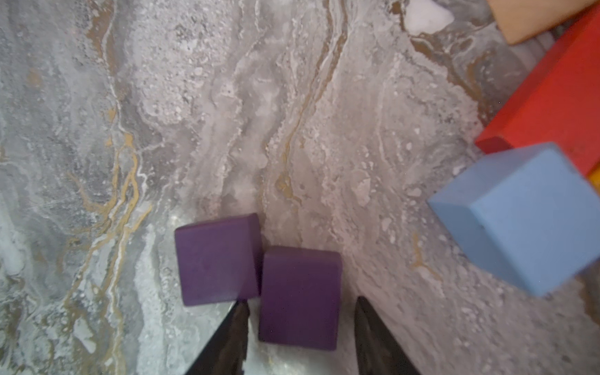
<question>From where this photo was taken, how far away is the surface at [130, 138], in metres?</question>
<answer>Depth: 0.110 metres.</answer>
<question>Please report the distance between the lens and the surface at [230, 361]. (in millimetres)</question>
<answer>It's 79 millimetres away.</answer>
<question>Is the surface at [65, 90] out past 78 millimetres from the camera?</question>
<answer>yes</answer>
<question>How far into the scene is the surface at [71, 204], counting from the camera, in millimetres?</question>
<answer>It's about 113 millimetres away.</answer>
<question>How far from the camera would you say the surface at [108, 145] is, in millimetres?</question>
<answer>111 millimetres or so.</answer>
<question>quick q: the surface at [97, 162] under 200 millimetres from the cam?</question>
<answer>yes</answer>
